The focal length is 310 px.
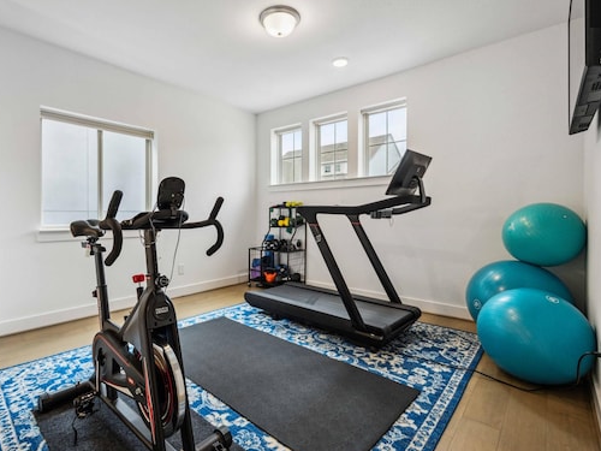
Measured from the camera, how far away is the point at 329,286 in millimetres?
4298

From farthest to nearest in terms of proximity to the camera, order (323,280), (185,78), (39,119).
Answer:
(323,280) > (185,78) > (39,119)

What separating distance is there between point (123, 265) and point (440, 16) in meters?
3.95

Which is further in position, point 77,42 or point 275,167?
point 275,167

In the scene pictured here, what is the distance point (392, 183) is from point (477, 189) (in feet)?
4.56

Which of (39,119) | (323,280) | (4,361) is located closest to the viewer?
(4,361)

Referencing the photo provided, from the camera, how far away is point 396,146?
3879mm

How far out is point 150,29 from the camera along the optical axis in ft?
8.55

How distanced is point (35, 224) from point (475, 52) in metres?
4.66

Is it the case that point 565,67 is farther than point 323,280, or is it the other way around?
point 323,280

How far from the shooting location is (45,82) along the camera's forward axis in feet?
8.86

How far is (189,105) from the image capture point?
4020 mm

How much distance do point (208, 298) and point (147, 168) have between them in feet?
6.04

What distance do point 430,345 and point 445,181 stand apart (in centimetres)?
173

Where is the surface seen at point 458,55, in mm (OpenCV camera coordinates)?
(1623, -1773, 3333)

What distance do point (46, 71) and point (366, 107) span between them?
11.6 feet

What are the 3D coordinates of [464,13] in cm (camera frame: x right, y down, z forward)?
(135, -177, 266)

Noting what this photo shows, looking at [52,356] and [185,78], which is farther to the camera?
[185,78]

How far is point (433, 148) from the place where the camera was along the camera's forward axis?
352 centimetres

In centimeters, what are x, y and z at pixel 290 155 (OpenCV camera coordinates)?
(-19, -113, 491)

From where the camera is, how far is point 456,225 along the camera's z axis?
339 cm

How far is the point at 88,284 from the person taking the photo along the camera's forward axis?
3.05 meters

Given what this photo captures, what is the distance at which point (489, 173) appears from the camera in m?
3.22
